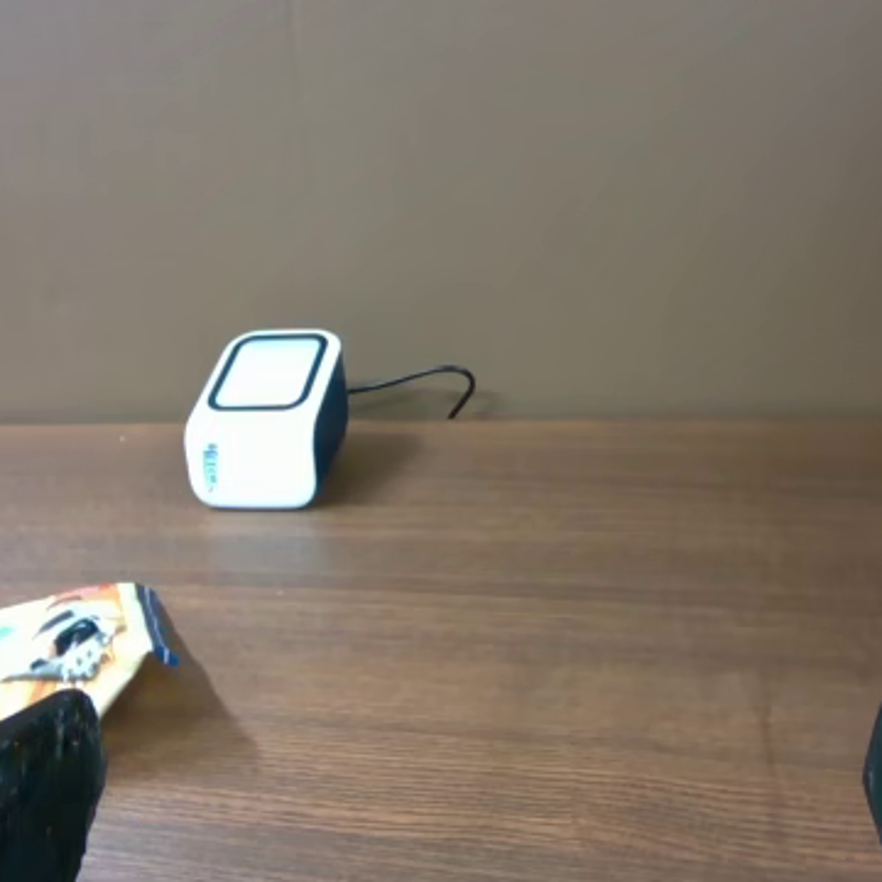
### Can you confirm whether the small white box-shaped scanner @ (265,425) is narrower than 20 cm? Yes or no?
Yes.

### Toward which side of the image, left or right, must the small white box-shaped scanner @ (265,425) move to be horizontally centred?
Right.

